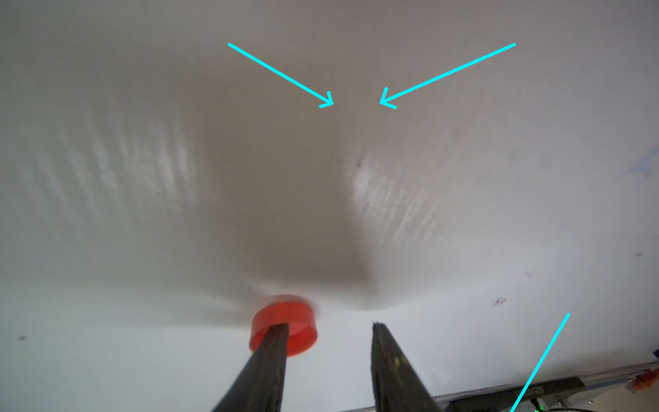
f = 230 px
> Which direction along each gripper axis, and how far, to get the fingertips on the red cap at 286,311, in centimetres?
left 1.5; up 1.6; back 0.3
